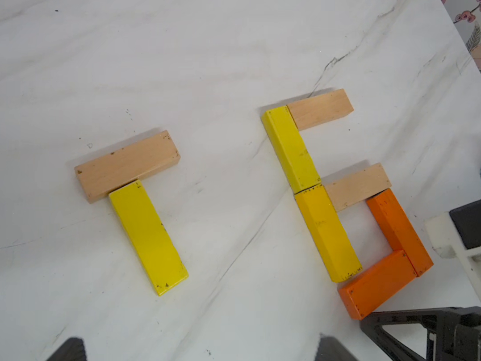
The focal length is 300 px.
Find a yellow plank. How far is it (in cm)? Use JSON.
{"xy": [130, 201], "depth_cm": 25.6}
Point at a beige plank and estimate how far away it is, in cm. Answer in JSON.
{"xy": [148, 156], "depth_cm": 27.1}
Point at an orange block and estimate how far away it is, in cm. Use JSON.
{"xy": [371, 288], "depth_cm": 29.5}
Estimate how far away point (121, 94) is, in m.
0.298
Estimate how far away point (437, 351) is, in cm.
21.6
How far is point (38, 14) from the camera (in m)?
0.298
